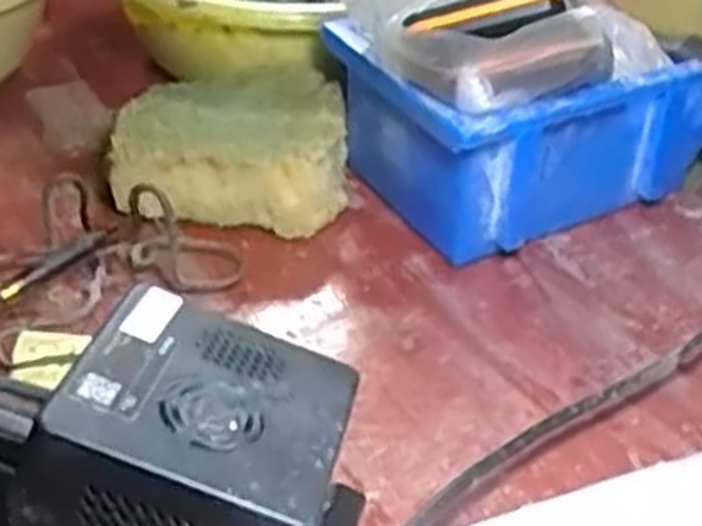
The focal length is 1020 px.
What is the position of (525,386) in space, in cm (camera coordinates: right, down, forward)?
(6.9, 4.9, 40.3)

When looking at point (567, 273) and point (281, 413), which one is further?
point (567, 273)

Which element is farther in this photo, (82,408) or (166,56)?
(166,56)

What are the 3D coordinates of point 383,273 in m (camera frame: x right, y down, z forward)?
(0.015, 0.005, 0.465)

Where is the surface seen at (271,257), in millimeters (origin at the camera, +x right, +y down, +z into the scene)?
(-36, -2, 470)

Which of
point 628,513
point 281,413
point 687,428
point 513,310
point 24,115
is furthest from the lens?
point 24,115

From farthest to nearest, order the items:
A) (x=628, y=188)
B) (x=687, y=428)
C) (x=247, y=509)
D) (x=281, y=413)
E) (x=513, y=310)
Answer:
(x=628, y=188) → (x=513, y=310) → (x=687, y=428) → (x=281, y=413) → (x=247, y=509)

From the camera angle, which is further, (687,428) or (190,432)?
(687,428)

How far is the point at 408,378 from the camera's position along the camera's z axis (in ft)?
1.338

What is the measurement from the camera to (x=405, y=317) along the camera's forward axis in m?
0.437

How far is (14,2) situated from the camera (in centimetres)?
52.2

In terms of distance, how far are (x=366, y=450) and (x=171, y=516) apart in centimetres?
11.7

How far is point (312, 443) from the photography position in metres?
0.287

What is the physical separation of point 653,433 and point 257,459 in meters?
0.175

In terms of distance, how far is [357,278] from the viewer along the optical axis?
1.510 ft

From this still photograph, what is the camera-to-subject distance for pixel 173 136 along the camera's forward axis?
18.87 inches

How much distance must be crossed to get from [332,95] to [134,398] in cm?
26.4

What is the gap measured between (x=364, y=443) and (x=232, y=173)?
0.151m

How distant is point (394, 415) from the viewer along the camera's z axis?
1.277 ft

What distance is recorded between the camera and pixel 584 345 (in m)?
0.425

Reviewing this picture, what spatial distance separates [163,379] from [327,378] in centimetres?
5.2

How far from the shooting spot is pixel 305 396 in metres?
0.304

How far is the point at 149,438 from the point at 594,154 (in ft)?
0.910
